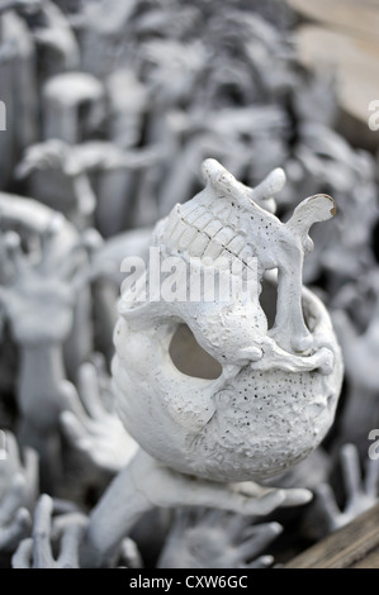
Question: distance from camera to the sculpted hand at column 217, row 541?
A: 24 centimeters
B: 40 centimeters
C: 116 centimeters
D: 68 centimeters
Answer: C

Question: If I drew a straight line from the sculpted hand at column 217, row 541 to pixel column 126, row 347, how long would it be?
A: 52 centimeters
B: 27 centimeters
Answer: B

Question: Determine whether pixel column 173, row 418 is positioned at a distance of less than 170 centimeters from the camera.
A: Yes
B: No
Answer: A

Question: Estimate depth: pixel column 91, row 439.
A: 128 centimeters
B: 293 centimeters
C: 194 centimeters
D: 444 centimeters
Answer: A

